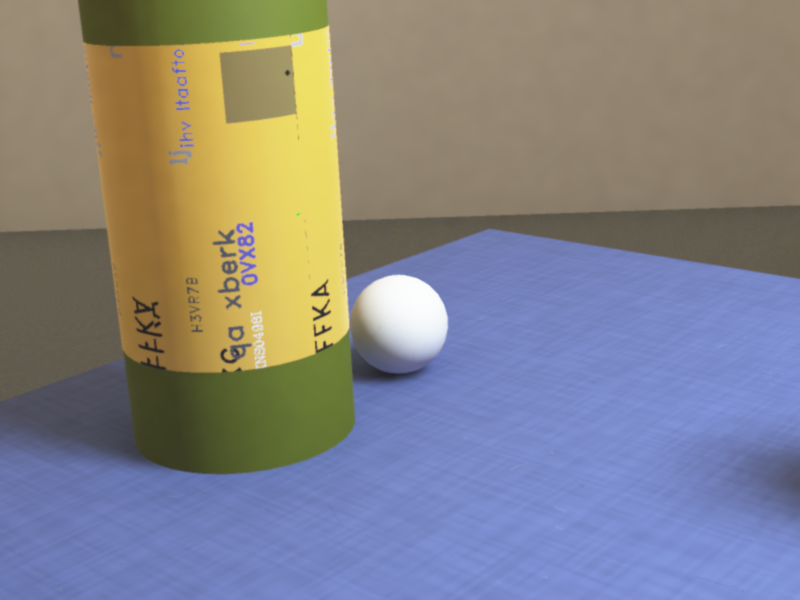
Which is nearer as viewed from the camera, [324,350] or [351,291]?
[324,350]

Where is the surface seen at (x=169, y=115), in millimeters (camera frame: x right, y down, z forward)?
(-77, -62, 405)

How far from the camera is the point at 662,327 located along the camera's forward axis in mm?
572

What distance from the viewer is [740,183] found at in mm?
3699

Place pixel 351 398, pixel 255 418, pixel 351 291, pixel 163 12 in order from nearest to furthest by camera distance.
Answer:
pixel 163 12 < pixel 255 418 < pixel 351 398 < pixel 351 291

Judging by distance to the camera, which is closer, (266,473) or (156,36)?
(156,36)

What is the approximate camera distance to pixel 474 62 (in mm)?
3645

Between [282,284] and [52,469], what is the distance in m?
0.116

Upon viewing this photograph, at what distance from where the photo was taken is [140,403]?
1.487 ft

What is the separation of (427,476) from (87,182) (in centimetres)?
358.3

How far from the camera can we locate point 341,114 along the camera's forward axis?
3.722 m

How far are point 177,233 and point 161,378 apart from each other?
0.186ft

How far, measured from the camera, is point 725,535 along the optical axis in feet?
1.256

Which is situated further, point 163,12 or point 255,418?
point 255,418

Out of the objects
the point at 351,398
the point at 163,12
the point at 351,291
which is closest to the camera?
the point at 163,12

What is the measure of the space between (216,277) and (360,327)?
0.107 m

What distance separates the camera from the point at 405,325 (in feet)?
1.668

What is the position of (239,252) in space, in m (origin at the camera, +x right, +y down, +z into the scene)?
(-0.056, -0.016, 0.420)

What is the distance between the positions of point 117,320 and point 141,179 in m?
2.622

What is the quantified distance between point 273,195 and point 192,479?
0.109m

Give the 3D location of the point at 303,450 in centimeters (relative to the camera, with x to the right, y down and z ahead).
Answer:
(-3.6, 5.6, 45.1)

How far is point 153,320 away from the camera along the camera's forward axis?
1.421 ft

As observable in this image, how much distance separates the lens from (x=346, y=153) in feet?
12.329
